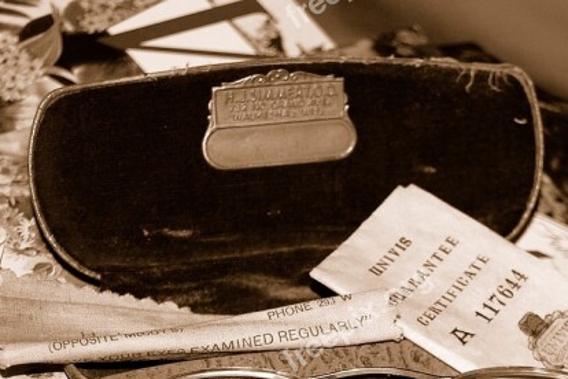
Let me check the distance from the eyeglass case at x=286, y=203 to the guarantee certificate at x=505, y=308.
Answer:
0.070 metres
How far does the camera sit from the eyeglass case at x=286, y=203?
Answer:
0.464 metres
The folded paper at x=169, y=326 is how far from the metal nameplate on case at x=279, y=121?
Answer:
0.065 metres
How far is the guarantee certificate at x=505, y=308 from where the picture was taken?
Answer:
0.451 metres
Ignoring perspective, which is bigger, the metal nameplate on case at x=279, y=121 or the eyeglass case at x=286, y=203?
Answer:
the eyeglass case
